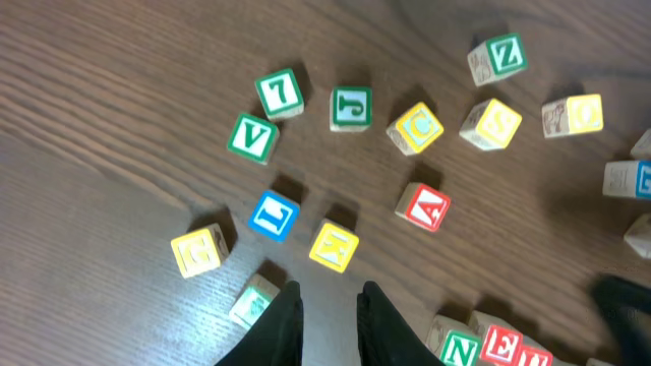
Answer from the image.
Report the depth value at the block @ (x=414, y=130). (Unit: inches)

10.2 in

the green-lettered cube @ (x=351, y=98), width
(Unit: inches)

1.2 in

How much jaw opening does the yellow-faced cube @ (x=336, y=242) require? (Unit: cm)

3.1 cm

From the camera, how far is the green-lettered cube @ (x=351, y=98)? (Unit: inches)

10.0 in

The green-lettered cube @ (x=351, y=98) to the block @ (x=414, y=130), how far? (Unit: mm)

55 mm

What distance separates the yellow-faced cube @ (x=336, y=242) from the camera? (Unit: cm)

25.5 cm

